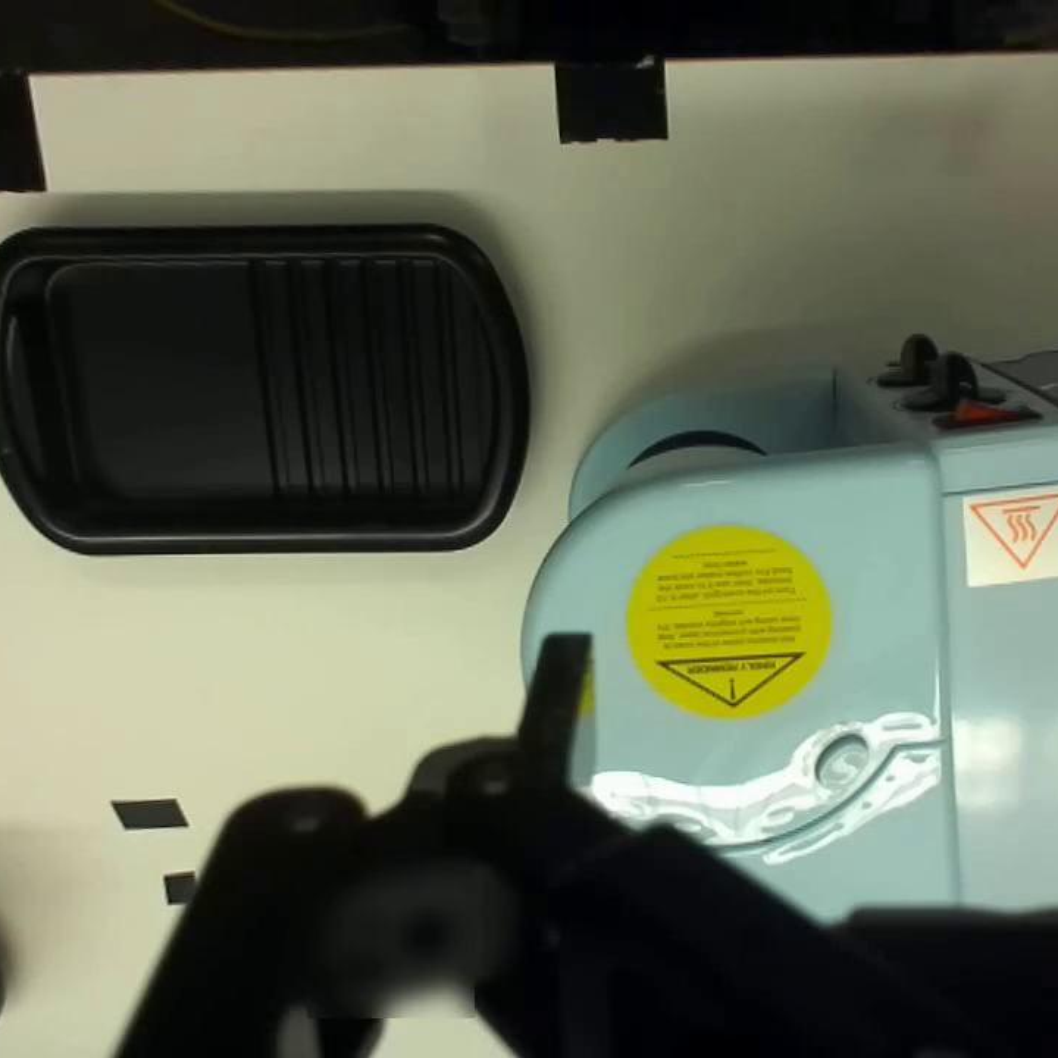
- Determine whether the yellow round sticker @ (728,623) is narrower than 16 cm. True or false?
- true
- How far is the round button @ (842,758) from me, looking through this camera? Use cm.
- 35.4 cm
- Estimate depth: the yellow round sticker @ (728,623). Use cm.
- 34.3 cm
